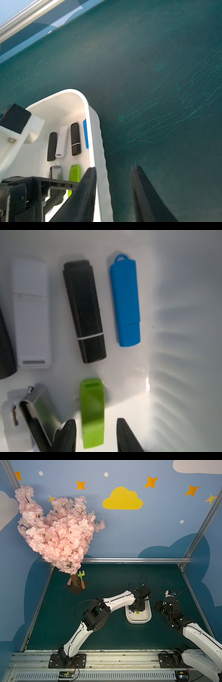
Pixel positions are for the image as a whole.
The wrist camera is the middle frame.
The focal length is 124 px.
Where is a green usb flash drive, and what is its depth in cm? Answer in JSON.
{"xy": [92, 403], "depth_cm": 9.5}
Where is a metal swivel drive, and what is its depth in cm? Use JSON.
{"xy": [36, 412], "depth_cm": 8.0}
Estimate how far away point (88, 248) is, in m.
0.072
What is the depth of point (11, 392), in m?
0.086
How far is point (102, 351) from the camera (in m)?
0.088
